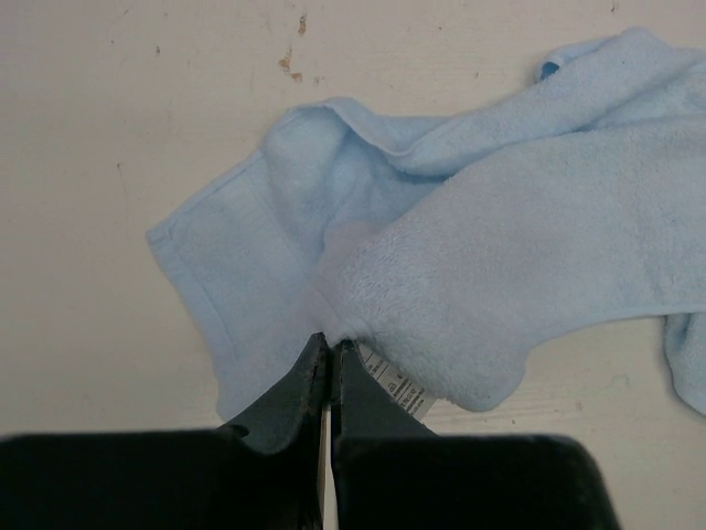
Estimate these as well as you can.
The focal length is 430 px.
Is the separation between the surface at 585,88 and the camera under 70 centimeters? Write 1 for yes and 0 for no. 1
